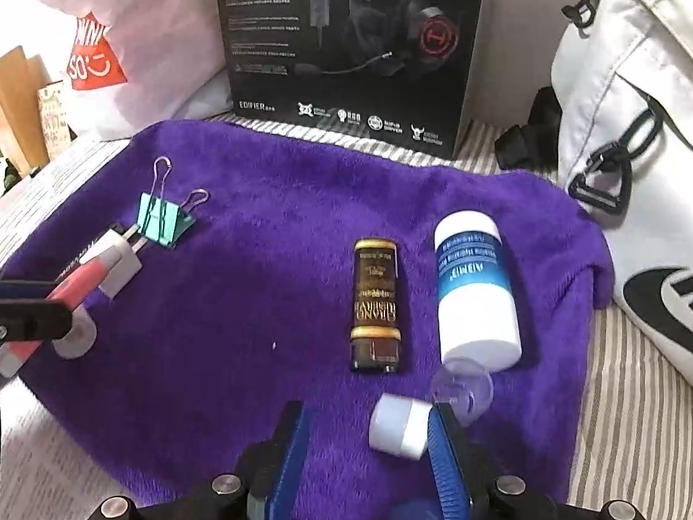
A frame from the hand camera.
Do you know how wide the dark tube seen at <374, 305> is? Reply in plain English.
Something like 0.9in.
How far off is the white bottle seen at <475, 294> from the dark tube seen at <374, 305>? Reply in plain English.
I get 2.0in.
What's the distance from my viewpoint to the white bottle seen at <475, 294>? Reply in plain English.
Maybe 6.2in.
